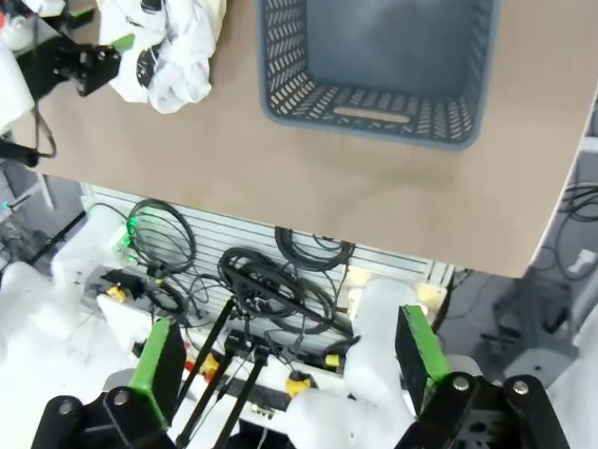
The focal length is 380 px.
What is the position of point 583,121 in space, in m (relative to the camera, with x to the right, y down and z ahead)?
(0.360, -0.130, 0.377)

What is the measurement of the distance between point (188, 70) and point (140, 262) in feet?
2.418

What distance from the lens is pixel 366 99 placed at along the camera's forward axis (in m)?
0.436

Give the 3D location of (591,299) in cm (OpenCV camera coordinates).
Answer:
(140.1, 36.3, 143.3)

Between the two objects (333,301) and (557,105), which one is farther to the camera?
(333,301)

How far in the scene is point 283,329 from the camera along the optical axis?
1.069m

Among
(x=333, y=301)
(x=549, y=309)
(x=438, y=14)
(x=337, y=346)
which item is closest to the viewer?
(x=438, y=14)

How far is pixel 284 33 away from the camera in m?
0.389

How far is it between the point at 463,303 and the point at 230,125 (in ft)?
5.286

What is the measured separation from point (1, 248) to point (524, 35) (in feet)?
15.136

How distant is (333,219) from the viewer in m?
0.613

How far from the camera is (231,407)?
1272mm

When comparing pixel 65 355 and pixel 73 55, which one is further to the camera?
pixel 65 355

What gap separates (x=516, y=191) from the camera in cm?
47.1

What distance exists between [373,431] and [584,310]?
1.529m

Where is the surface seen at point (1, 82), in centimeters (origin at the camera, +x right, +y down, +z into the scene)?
(-24.7, -11.7, 23.2)

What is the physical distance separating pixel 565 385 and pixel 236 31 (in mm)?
1918

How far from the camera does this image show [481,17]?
308mm

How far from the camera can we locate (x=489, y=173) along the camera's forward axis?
47.2cm

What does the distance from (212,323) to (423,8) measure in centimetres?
108.5

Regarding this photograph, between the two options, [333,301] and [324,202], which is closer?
[324,202]

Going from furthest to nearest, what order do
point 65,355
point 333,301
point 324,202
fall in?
point 65,355, point 333,301, point 324,202

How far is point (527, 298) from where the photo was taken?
1473mm
